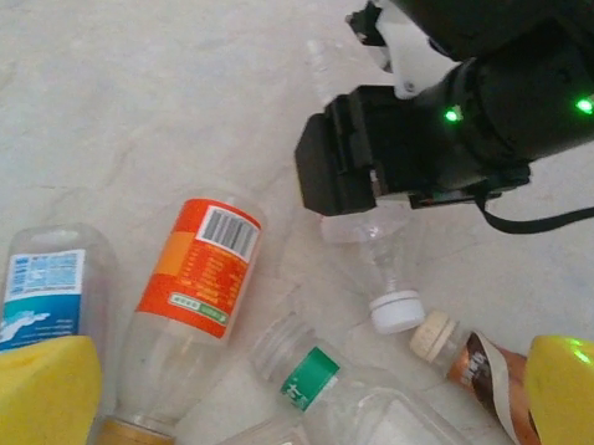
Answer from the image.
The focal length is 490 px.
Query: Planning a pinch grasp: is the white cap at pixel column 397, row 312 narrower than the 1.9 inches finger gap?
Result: yes
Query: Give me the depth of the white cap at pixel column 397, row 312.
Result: 11.6 inches
